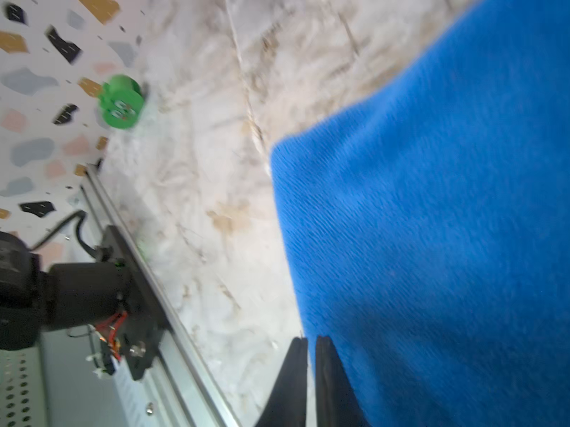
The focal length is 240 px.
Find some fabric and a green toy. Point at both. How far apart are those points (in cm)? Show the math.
Fabric: pixel (467, 199), depth ≈ 9.6 cm
Green toy: pixel (121, 101), depth ≈ 32.4 cm
Difference in the image plane ≈ 34.9 cm
Depth difference = 32.4 − 9.6 = 22.8 cm
Total distance = √(difference in the image plane² + depth difference²) = √(34.9² + 22.8²) = 41.7 cm
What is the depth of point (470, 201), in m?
0.10
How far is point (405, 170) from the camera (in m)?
0.11
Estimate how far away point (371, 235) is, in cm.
11.5
